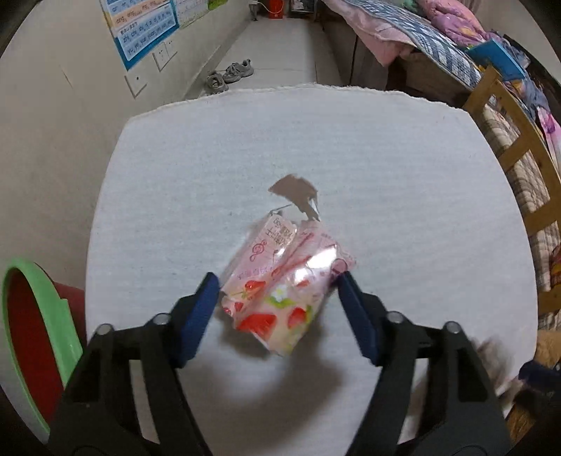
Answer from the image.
**What distance is the white bench located at 386,158 from the camera at?**
The photo places the white bench located at 386,158 at a depth of 7.0 in.

**From where this photo was taken, how far away is the spot at 425,90?**
Along the camera's viewing axis, the spot at 425,90 is 16.4 in out.

**Verify: the pink strawberry-print plastic wrapper located at 281,281 has smaller depth from the camera than the spot at 153,57. Return a boolean.**
True

